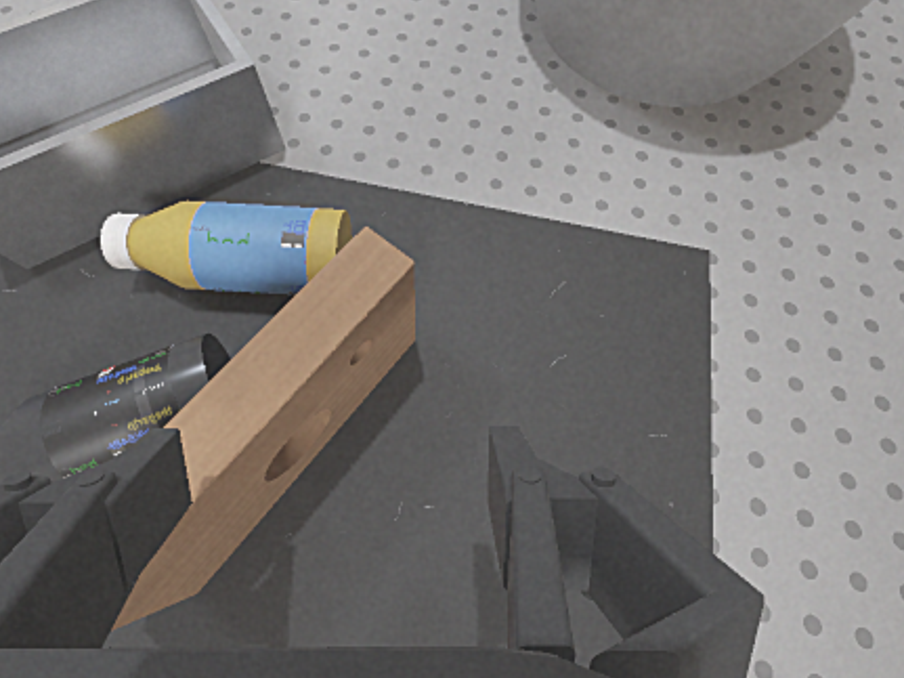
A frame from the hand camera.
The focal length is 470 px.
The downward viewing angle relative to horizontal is 71°.
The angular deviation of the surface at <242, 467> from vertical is 1°.
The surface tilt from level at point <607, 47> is 74°.
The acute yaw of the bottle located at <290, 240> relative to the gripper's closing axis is 4°.
